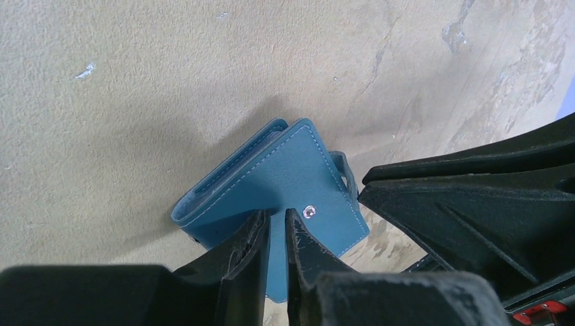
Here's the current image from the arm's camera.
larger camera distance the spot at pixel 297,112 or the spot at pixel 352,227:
the spot at pixel 352,227
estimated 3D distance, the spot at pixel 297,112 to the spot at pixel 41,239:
12 centimeters
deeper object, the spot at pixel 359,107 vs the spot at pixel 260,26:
the spot at pixel 359,107
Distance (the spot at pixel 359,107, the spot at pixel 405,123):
6 centimeters
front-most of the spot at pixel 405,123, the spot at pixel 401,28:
the spot at pixel 401,28
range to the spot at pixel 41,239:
11 centimeters
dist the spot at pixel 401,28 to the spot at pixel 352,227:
13 centimeters
